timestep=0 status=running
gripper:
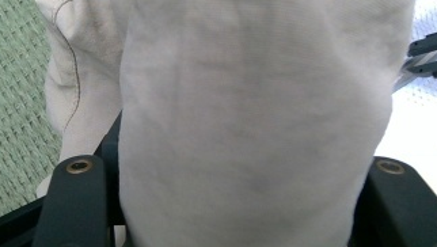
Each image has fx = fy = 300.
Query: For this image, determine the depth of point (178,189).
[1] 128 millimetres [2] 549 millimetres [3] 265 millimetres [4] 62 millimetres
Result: 4
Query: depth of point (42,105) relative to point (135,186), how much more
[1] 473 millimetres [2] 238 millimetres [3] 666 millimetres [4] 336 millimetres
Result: 2
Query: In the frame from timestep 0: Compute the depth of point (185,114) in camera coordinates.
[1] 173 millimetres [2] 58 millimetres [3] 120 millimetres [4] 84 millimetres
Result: 2
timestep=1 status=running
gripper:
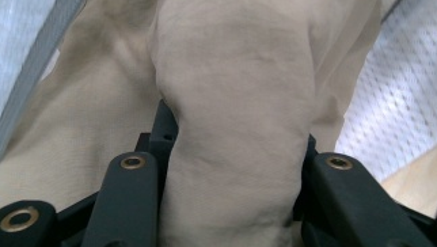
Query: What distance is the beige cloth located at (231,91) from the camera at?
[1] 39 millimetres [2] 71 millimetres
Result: 2
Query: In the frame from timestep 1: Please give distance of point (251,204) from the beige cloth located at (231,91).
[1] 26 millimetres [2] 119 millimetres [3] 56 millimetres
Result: 1
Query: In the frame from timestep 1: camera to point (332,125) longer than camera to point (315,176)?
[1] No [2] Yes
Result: 2
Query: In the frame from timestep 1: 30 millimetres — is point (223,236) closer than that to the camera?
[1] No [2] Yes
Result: 1
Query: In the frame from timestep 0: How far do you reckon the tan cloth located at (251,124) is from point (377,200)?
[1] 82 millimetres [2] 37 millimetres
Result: 2
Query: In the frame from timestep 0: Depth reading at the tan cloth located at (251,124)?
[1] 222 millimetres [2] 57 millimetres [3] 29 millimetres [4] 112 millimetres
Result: 2
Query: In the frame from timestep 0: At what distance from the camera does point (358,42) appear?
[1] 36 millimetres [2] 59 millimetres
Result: 2
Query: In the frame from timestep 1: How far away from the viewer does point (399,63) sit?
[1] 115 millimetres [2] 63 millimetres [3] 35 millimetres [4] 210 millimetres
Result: 4
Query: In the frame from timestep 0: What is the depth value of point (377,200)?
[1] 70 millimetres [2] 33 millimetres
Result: 1
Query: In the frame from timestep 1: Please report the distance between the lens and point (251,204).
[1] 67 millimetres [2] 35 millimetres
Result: 1
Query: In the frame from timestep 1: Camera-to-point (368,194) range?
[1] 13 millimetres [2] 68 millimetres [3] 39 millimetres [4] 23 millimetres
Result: 2
